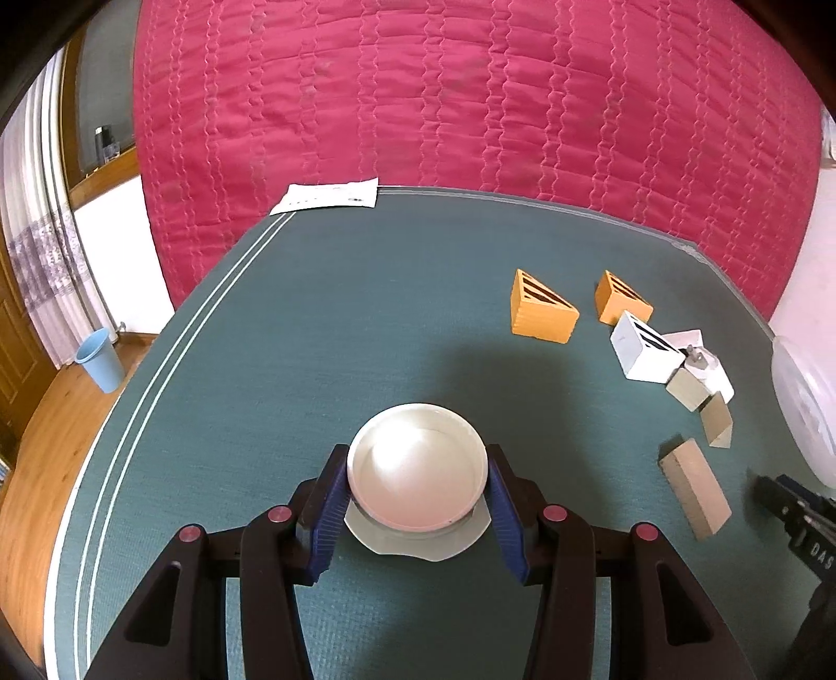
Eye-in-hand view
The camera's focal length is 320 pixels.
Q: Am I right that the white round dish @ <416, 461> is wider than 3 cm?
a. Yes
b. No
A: a.
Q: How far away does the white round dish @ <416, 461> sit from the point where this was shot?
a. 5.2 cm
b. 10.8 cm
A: b.
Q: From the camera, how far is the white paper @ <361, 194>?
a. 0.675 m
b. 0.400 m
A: b.
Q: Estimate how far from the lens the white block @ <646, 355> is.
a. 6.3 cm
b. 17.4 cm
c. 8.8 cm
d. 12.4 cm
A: b.
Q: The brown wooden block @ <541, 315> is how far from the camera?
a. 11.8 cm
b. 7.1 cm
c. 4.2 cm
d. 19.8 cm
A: d.
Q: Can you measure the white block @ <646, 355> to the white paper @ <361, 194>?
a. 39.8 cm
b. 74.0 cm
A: a.
